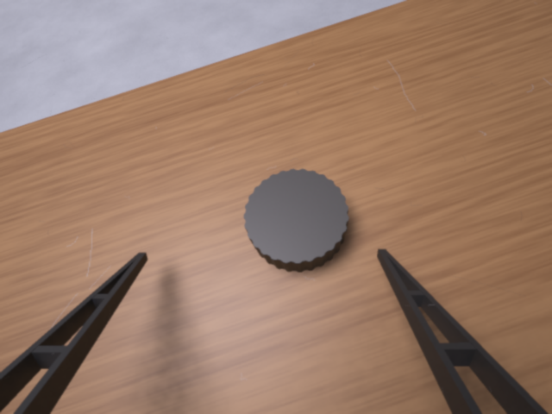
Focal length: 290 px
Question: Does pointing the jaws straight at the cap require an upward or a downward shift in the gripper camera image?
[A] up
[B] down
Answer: A

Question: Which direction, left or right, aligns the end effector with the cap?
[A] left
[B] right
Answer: B

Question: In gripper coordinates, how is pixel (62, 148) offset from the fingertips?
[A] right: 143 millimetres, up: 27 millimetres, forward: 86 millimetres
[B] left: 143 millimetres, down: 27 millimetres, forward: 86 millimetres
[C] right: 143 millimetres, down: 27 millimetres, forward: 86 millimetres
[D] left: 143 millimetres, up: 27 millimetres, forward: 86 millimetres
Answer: D

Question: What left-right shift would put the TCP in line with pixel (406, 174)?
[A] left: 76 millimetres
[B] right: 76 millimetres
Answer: B

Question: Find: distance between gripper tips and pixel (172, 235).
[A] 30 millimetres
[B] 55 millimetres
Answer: B

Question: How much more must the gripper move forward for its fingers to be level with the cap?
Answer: 7 millimetres.

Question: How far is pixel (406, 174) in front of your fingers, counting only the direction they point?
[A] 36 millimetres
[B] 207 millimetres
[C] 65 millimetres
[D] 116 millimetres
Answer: A

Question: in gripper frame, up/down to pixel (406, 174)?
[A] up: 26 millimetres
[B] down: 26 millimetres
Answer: A

